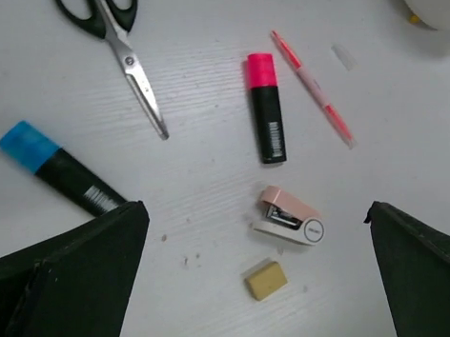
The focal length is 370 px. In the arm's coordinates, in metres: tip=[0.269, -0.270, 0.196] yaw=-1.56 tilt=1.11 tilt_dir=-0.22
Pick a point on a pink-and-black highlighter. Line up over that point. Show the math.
Pink-and-black highlighter: pixel (260, 63)
Where the gripper would land: (175, 222)
Offset right in the image ≈ 0.069 m
Offset up in the image ≈ 0.147 m
Image right, in the arm's axes = (cos(yaw), sin(yaw)) = (cos(-1.56), sin(-1.56)) = (0.011, -1.000)
Image up, in the arm's axes = (-sin(yaw), cos(yaw)) = (1.000, 0.011)
Move = offset right · image right + offset up · image up = 0.069 · (0.011, -1.000) + 0.147 · (1.000, 0.011) = (0.148, -0.067) m
Goal = tip + move = (0.269, -0.270) + (0.148, -0.067) = (0.417, -0.337) m
Length of the move = √(0.148² + (-0.067)²) = 0.162 m
Lined up already (within 0.02 m)? 0.162 ≥ 0.02, so no
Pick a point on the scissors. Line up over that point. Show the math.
Scissors: pixel (110, 23)
Where the gripper would land: (175, 222)
Offset right in the image ≈ -0.063 m
Offset up in the image ≈ 0.163 m
Image right, in the arm's axes = (cos(yaw), sin(yaw)) = (cos(-1.56), sin(-1.56)) = (0.011, -1.000)
Image up, in the arm's axes = (-sin(yaw), cos(yaw)) = (1.000, 0.011)
Move = offset right · image right + offset up · image up = -0.063 · (0.011, -1.000) + 0.163 · (1.000, 0.011) = (0.162, 0.065) m
Goal = tip + move = (0.269, -0.270) + (0.162, 0.065) = (0.431, -0.205) m
Length of the move = √(0.162² + 0.065²) = 0.175 m
Lined up already (within 0.02 m)? 0.175 ≥ 0.02, so no
